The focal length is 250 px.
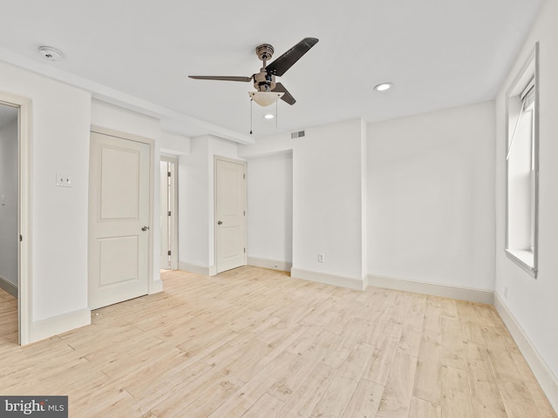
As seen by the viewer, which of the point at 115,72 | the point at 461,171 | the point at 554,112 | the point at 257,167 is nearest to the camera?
the point at 554,112

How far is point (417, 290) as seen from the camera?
11.7ft

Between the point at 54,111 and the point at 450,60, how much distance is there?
3.73 m

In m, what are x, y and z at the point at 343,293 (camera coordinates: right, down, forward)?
(0.93, 1.21, 3.62)

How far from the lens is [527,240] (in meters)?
2.57

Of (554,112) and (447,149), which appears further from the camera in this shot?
(447,149)

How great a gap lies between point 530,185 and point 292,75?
104 inches

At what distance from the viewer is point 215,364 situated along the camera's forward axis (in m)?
1.97

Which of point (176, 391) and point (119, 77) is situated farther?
point (119, 77)

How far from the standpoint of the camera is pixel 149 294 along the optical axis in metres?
3.47

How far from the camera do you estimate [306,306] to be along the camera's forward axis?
312 cm

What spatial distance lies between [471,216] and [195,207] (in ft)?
13.9

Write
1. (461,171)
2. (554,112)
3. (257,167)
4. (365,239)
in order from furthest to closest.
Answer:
(257,167), (365,239), (461,171), (554,112)

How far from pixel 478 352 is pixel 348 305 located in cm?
132

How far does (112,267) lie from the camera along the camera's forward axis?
10.3ft

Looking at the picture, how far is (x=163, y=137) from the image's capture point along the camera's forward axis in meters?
4.22

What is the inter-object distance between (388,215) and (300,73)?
7.97 feet

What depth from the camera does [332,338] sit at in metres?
2.38

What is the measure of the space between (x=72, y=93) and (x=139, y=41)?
1110mm

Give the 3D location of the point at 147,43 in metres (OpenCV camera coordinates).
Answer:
(-1.05, -1.33, 2.02)

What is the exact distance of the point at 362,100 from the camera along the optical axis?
3.13 m

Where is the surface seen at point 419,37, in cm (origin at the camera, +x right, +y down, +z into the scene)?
(110, -134, 197)

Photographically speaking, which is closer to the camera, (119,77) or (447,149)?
(119,77)
